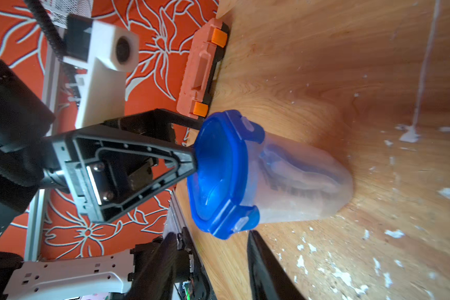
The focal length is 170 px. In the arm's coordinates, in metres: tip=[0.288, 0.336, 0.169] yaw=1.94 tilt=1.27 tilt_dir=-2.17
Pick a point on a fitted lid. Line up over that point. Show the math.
Fitted lid: at (217, 184)
Going straight down, the gripper lands at: (360, 237)
Error right in the image ≈ -0.011 m
Error up in the image ≈ 0.031 m
Image right, in the arm's axes = (cos(yaw), sin(yaw)) = (cos(1.94), sin(1.94)) = (-0.361, 0.933)
Image up, in the arm's axes = (-sin(yaw), cos(yaw)) = (-0.933, -0.361)
Move = error right · image right + error up · image up = -0.011 · (-0.361, 0.933) + 0.031 · (-0.933, -0.361) = (-0.025, -0.021) m
New position = tip + move = (0.288, 0.336) + (-0.025, -0.021) = (0.263, 0.315) m
Length of the move = √((-0.025)² + (-0.021)²) = 0.033 m
Lined up before the move (within 0.02 m)? 0.033 ≥ 0.02, so no
